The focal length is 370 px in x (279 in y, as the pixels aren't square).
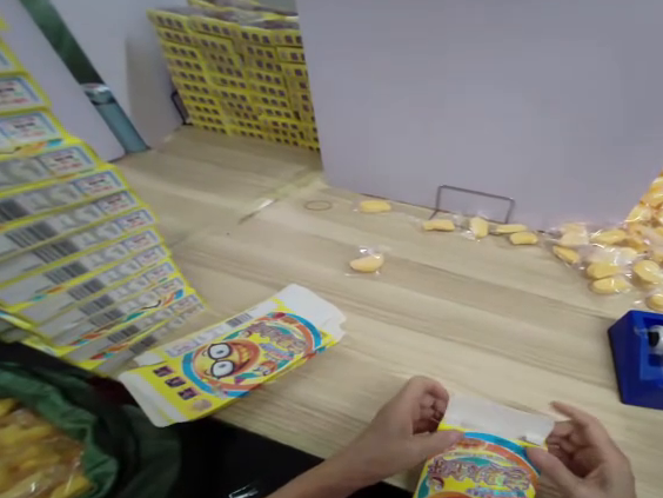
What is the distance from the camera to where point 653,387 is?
31.0 cm

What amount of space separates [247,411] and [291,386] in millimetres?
54

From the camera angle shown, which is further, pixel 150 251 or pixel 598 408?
pixel 150 251

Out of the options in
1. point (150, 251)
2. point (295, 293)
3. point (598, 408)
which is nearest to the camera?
point (598, 408)

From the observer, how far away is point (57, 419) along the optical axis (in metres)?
0.756

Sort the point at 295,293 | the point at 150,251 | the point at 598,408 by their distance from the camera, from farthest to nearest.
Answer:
the point at 295,293, the point at 150,251, the point at 598,408

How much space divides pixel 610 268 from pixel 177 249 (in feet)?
2.336

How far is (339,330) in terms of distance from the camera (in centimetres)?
49.4

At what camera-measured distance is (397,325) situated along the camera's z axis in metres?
0.488

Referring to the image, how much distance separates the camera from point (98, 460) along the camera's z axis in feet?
2.139

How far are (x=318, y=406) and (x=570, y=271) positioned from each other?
1.545 ft

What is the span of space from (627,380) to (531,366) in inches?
4.59

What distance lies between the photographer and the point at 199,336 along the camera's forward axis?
1.668 feet

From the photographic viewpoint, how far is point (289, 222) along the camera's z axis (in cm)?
74.1

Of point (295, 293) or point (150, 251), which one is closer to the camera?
point (150, 251)

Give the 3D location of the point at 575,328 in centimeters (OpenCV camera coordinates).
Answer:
(33.9, 14.3, 43.8)

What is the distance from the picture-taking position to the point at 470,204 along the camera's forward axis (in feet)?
2.231

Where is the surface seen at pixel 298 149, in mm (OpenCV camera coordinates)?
(-62, -316, 1036)

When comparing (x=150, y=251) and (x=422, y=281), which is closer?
(x=150, y=251)

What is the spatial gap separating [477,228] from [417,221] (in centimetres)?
11.6

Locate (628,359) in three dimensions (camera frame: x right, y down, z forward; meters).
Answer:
(0.358, 0.173, 0.352)

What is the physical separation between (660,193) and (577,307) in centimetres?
36.7

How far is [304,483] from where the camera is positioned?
10.53 inches
